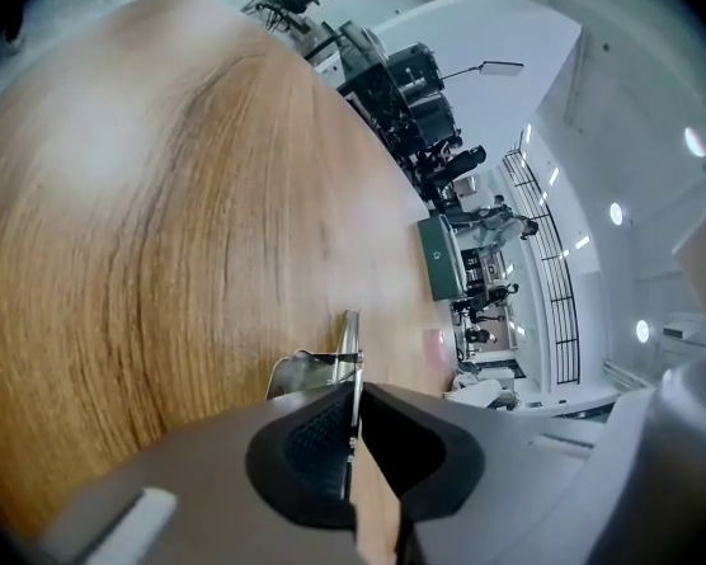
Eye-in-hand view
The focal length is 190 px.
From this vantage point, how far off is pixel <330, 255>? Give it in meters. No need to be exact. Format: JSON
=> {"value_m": 0.18}
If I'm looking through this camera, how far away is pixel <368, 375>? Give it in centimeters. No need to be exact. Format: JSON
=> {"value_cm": 19}
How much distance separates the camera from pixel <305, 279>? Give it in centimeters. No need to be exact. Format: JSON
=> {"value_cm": 15}
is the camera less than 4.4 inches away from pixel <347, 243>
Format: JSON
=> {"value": false}
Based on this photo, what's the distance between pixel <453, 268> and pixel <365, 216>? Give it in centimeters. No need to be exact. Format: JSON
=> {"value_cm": 33}
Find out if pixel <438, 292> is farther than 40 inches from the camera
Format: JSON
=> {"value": false}
